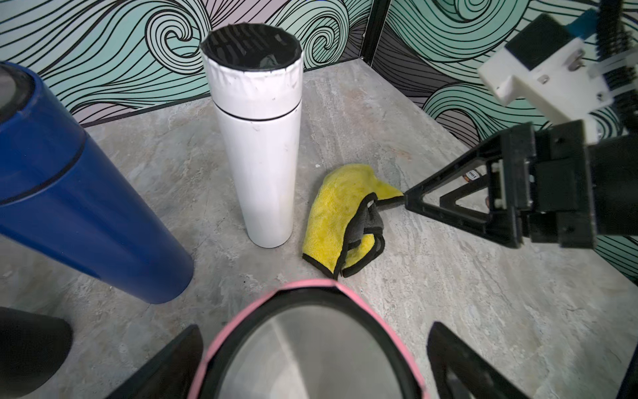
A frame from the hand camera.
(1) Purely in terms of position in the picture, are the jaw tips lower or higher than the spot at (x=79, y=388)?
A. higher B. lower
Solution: A.
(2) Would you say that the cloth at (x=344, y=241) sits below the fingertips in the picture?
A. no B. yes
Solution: A.
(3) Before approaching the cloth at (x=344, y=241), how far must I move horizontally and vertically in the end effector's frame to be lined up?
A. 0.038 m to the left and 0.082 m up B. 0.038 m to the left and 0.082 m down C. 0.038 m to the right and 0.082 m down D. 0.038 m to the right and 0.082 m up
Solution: C.
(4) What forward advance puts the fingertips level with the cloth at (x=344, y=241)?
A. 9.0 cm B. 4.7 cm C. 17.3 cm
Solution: C.
